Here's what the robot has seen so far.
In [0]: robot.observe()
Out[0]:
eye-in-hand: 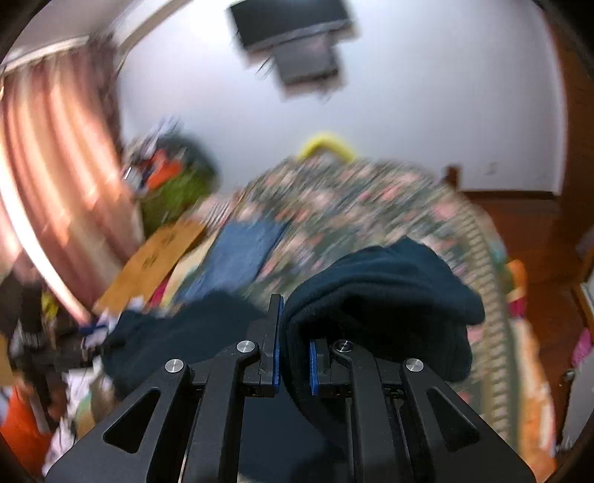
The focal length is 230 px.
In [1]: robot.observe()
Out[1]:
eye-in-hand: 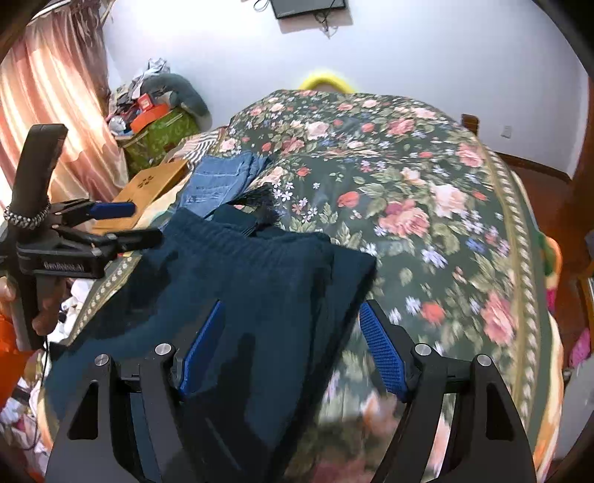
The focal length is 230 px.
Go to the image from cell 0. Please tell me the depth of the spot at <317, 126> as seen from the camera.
1.34 meters
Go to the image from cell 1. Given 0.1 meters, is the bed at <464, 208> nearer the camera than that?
no
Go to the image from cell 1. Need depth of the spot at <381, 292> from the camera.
0.20 meters
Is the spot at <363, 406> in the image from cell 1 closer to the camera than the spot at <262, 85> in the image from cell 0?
yes
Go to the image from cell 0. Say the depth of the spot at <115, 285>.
0.71 meters
